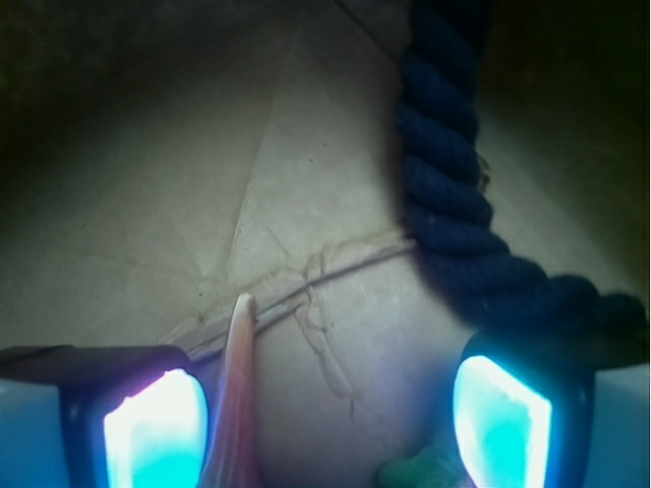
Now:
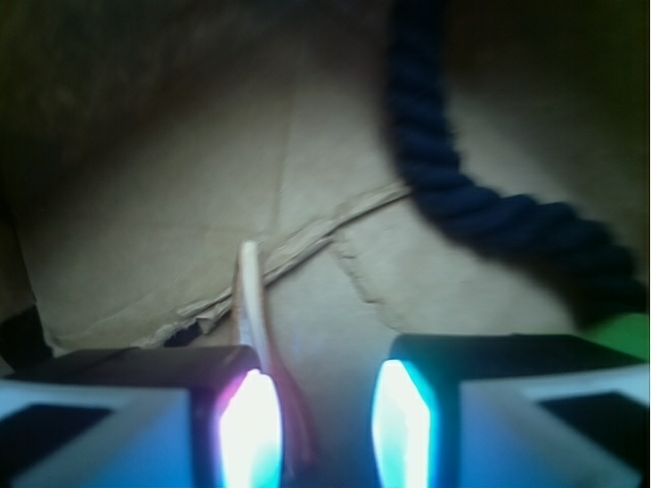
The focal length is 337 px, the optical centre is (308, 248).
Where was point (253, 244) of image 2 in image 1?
moved
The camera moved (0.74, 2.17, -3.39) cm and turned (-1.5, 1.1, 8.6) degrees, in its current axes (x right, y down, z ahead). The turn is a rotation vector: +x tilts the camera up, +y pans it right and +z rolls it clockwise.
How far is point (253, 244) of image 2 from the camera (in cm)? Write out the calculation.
In image 1: it moved, so can't triangulate
Estimated depth ≈ 11.4 cm
